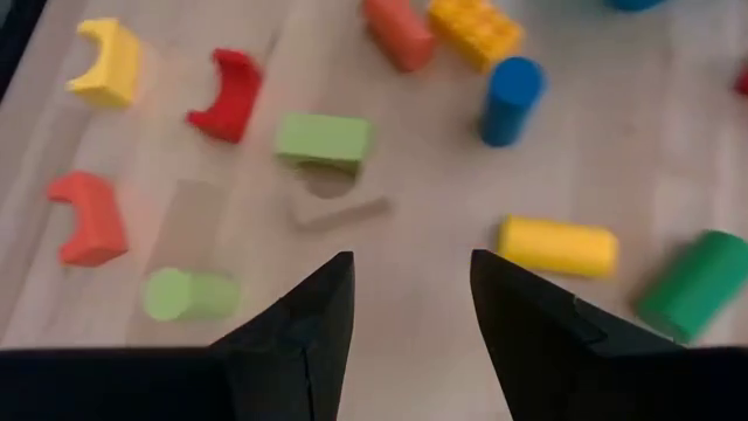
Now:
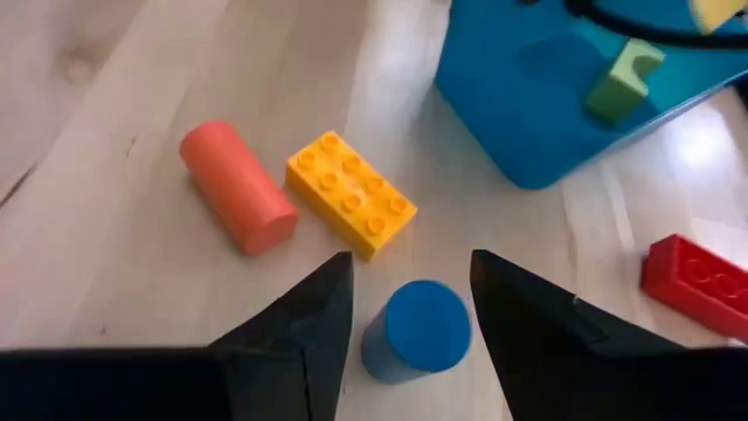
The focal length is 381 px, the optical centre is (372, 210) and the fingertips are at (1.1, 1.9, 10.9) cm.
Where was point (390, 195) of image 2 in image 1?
[502, 21]
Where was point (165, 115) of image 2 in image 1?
out of view
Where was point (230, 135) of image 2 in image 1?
out of view
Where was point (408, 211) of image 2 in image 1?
[514, 30]
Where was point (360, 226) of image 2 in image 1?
[477, 44]
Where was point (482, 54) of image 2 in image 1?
out of view
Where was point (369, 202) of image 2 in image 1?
[485, 27]
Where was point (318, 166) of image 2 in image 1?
[449, 6]
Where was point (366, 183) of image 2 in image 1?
[484, 13]
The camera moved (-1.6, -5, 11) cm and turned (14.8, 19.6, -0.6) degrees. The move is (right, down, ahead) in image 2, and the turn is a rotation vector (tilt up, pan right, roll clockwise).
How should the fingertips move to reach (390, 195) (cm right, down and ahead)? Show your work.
Match in image 1: (502, 21)
Lens distortion: small
With the camera's turn undone = (502, 21) rotated by (-14.8, -19.6, 0.6) degrees = (363, 139)
Disparity in y = 139 − 195 = -56 px
Pixels from centre = 139 − 210 = -71 px
Depth = (focal length × move down − pixels from centre × move ahead) / disparity = (381 × (-5) − (-71) × 11) / (-56) = (-1905 − (-781)) / (-56) = -1124 / (-56) = 20.1 cm
Right of the camera = (x − centre x) × depth / focal length = (390 − 372) × 20.1 / 381 = 0.9 cm
Down from the camera = (y − centre y) × depth / focal length = (195 − 210) × 20.1 / 381 = -0.8 cm
From the fingertips = (right, down, depth) − fingertips = (0.9, -0.8, 20.1) − (1.1, 1.9, 10.9) = (-0.2, -2.7, 9.2) cm
Is that point where the fingertips would close? no
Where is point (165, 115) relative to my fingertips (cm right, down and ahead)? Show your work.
Match in image 1: out of view, so can't triangulate
Depth by eye ≈ 21.0 cm
Right of the camera ≈ -11.6 cm
Down from the camera ≈ -5.3 cm
From the fingertips = (right, down, depth) − fingertips = (-11.6, -5.3, 21.0) − (1.1, 1.9, 10.9) = (-12.7, -7.2, 10.1) cm
Is that point where the fingertips would close? no
